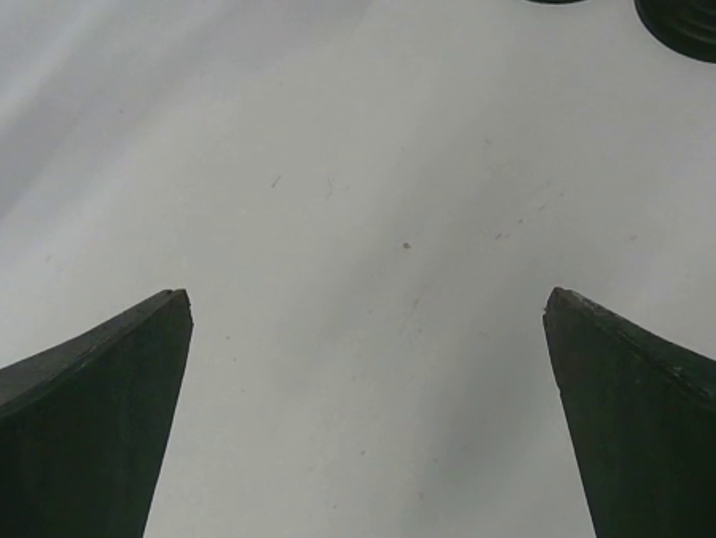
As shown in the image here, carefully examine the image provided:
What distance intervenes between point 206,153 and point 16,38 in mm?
241

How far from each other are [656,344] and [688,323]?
26.5cm

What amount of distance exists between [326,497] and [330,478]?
0.034 ft

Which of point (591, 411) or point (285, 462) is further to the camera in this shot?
point (285, 462)

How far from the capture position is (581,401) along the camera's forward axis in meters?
0.125

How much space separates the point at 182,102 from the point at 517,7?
0.256 m

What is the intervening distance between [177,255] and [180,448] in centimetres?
12.7

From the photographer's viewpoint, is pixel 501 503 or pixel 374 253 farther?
pixel 374 253

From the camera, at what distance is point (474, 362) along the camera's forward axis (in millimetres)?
359

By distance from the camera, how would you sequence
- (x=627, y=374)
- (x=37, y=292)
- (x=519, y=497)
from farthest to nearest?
(x=37, y=292), (x=519, y=497), (x=627, y=374)

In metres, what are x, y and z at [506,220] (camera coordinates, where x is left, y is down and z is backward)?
(-0.091, -0.030, -0.378)

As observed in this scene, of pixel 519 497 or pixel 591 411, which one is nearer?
pixel 591 411

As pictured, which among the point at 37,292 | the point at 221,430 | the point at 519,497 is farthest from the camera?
the point at 37,292

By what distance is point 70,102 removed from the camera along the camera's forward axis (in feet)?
1.636

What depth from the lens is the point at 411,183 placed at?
40.1cm

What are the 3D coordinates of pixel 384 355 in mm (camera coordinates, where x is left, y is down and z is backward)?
(-16, 51, -374)

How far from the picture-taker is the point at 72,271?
0.449 metres

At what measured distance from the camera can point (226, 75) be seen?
46.6 cm

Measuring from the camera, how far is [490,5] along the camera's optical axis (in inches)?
16.76

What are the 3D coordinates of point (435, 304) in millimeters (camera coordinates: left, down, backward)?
(-46, 21, -375)

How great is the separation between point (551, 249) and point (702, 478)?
0.297 metres

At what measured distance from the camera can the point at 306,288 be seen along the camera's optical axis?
15.70 inches

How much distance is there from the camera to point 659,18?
380 millimetres
